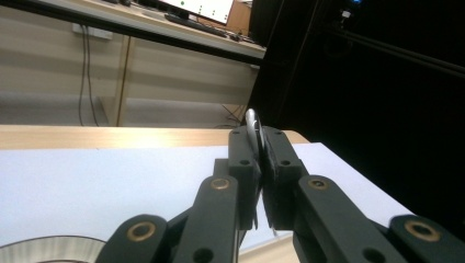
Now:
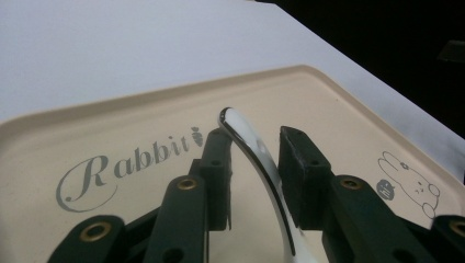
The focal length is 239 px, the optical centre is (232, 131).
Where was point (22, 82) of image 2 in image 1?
hidden
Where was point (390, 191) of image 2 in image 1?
out of view
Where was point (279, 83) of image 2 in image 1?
hidden
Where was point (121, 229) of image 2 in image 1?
on the gripper
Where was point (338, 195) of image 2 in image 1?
on the gripper
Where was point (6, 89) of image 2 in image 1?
hidden
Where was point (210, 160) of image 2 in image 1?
on the gripper
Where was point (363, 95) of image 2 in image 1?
hidden
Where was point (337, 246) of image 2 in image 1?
on the gripper
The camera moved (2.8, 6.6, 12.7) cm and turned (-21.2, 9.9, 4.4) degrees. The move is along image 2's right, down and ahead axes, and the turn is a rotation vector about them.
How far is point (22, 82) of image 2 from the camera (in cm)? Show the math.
Same point in image 1: hidden, so can't triangulate
Depth by eye ≈ 16.5 cm
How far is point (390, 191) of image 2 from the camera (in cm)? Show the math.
Same point in image 1: out of view, so can't triangulate
Depth by eye ≈ 24.0 cm
